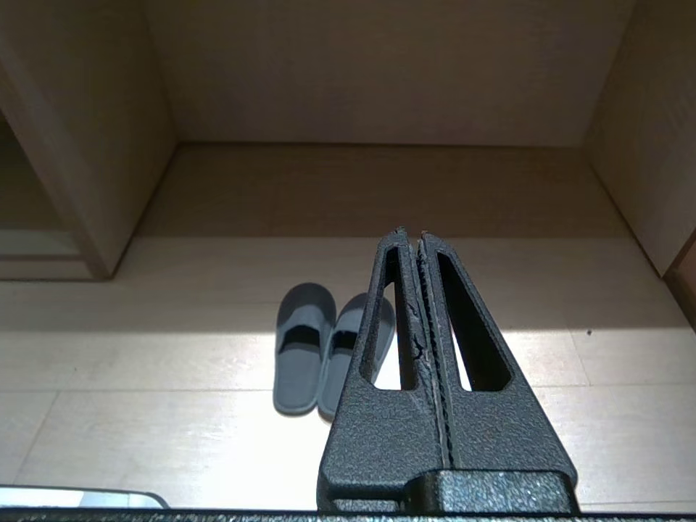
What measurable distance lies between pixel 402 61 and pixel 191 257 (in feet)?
2.306

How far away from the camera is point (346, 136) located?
1330mm

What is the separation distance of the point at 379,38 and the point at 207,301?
743 mm

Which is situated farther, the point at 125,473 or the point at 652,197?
the point at 652,197

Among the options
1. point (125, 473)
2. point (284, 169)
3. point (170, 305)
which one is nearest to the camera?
point (125, 473)

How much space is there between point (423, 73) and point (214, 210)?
0.632 metres

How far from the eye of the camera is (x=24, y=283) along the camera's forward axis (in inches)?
39.35

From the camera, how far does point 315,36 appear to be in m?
1.143

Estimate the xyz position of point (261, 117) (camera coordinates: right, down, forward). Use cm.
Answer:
(-23.4, -39.1, 129.9)

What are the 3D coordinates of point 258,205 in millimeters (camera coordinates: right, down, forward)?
(-216, -135, 1164)

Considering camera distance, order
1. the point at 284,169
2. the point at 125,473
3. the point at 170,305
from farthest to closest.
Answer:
the point at 284,169, the point at 170,305, the point at 125,473

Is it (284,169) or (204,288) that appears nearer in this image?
(204,288)

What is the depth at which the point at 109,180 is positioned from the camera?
0.985 metres

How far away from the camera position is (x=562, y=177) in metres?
1.233

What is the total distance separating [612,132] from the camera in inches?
45.53

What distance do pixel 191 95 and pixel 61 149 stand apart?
505 mm

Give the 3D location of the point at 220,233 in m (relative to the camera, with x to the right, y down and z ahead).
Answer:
(-0.290, -0.062, 1.095)

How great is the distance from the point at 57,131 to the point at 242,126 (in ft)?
1.855

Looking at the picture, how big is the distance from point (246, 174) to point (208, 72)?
26.9 cm

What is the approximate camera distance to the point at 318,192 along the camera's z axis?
3.933ft

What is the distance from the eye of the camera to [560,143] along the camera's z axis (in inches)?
52.02

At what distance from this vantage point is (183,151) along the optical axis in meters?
1.326

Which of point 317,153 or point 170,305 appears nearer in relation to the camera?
point 170,305
